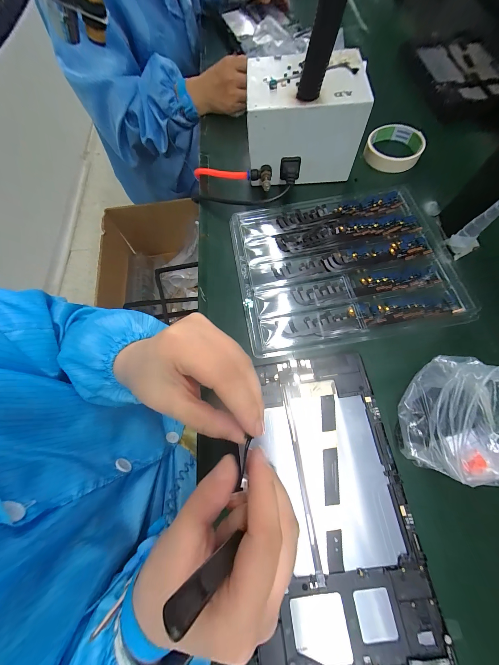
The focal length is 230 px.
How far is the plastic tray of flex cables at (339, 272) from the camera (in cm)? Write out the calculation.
Endpoints: (240, 290), (448, 252)
True size: about 29.1 cm
Size in pixels = sqrt((448 - 240)^2 + (290 - 252)^2) = 211 px
Distance from the camera = focal length * true size / size in pixels = 230 * 29.1 / 211 = 31.7 cm
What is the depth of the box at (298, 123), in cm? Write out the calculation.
Endpoints: (302, 53), (302, 184)
True size: about 19.3 cm
Size in pixels = 184 - 53 = 131 px
Distance from the camera = focal length * true size / size in pixels = 230 * 19.3 / 131 = 33.9 cm
